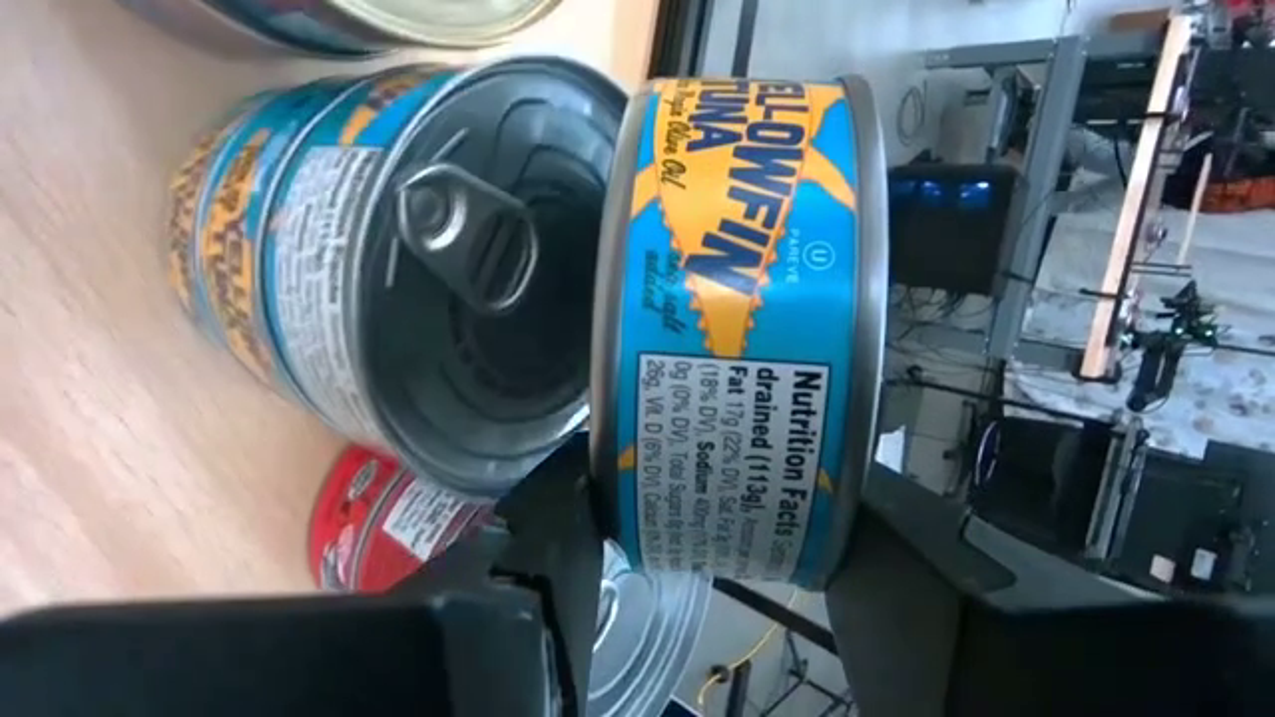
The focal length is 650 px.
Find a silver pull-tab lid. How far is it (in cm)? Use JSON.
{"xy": [467, 230], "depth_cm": 11.1}
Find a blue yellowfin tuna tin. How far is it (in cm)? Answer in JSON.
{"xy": [746, 265], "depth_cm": 7.6}
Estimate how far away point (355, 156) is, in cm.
10.4
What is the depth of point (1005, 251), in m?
2.410
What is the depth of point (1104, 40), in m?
2.411
